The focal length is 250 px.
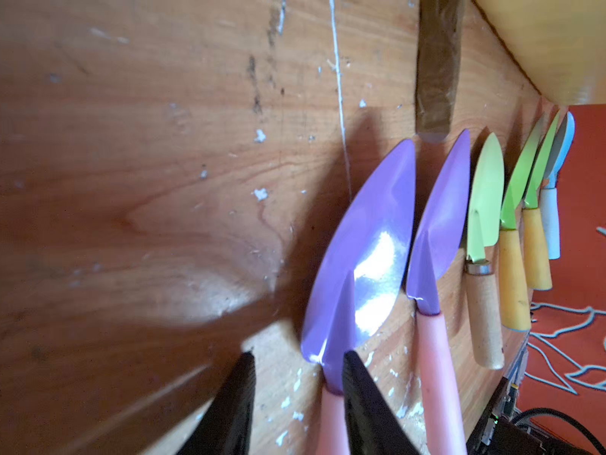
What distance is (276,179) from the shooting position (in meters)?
0.092

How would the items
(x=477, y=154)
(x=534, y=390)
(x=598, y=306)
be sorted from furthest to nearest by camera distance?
(x=534, y=390), (x=598, y=306), (x=477, y=154)

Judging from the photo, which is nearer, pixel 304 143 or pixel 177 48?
pixel 177 48

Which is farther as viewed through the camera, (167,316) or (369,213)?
(369,213)

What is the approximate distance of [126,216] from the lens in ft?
0.213

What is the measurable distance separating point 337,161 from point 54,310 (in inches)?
3.96

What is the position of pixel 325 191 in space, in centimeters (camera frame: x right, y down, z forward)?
(0.9, -1.5, 10.9)

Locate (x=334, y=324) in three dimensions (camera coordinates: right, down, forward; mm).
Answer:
(15, 42, 122)

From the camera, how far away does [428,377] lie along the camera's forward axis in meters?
0.187

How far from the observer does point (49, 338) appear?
6.0cm

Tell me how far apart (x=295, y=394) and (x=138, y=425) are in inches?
2.59

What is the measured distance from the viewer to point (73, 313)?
62 mm

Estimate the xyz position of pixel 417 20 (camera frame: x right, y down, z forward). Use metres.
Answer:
(0.058, -0.099, 0.128)

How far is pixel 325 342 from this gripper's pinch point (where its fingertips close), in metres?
0.028

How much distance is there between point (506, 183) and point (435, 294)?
0.596ft

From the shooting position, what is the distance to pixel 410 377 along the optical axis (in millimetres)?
208

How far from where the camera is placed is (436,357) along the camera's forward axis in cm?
18.2

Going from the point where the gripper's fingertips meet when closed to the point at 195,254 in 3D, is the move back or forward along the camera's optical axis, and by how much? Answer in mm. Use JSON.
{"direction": "back", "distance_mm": 18}

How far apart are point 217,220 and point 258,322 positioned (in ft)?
0.137

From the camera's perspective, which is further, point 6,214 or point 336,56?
point 336,56

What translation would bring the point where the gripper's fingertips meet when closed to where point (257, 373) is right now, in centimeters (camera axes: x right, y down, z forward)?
(-1.6, 0.7, 0.7)

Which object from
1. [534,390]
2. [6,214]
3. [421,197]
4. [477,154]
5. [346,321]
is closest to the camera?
[6,214]

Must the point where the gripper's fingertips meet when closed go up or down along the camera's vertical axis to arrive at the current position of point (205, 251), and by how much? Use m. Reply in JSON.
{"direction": "up", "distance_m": 0.041}

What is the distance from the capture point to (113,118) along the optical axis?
0.195 ft

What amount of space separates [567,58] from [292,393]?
0.274 meters

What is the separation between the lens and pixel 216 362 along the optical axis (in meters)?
0.091

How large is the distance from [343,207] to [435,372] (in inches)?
5.61
